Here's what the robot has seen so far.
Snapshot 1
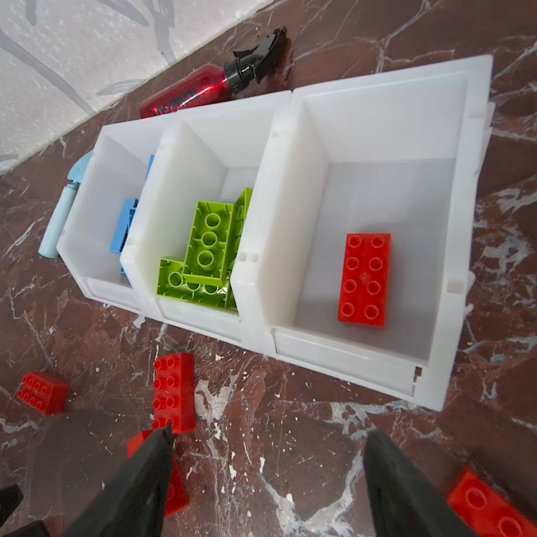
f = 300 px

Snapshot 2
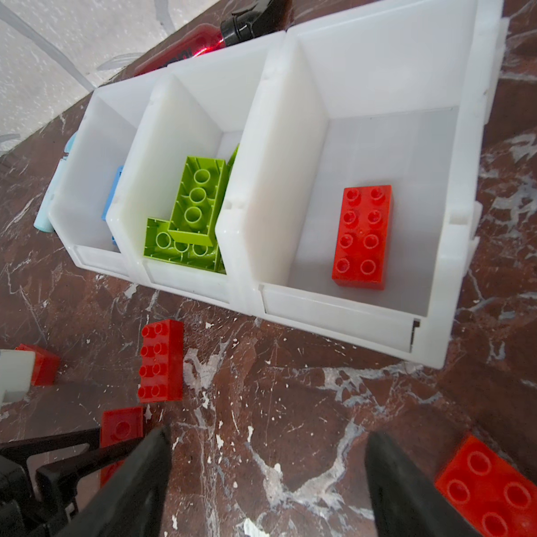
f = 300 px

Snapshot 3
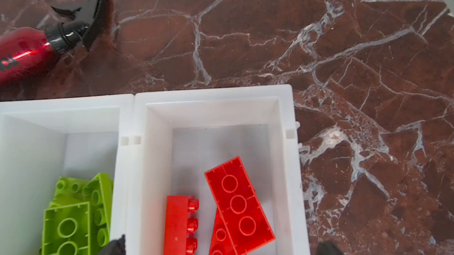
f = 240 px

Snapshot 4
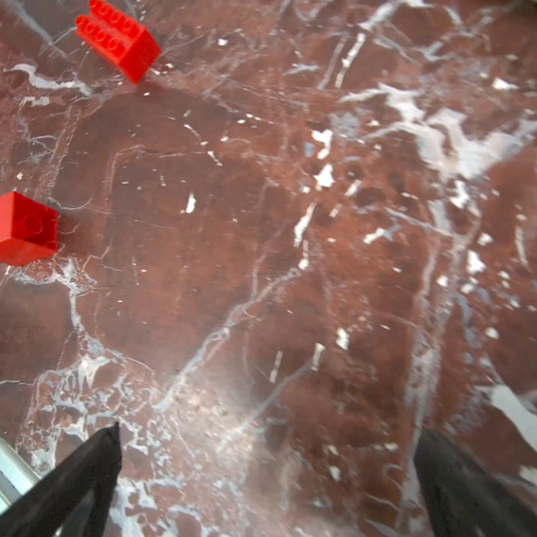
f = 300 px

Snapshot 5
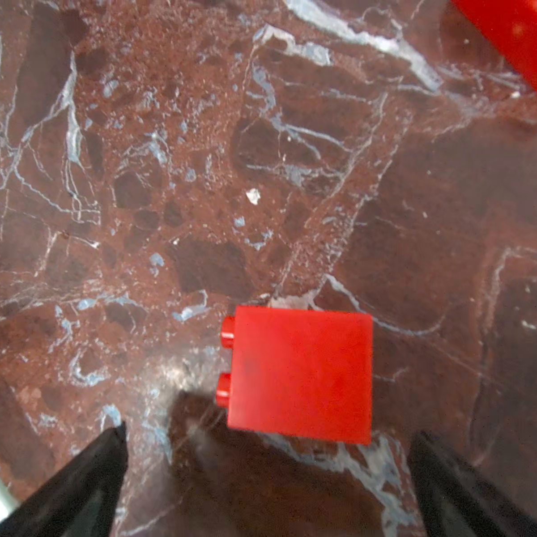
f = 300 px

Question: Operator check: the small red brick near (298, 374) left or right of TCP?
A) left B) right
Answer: B

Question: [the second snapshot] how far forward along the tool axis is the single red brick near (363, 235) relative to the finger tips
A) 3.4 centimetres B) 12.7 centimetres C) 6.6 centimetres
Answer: B

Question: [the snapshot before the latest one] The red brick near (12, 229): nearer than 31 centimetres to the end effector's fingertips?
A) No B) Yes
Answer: B

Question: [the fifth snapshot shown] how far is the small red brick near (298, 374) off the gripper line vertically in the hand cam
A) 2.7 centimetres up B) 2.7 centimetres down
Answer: A

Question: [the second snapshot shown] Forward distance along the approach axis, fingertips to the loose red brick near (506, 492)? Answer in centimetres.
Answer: 1.6 centimetres

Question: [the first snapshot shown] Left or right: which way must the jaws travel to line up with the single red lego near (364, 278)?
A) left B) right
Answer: B

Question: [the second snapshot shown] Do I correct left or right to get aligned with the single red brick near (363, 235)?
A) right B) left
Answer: A

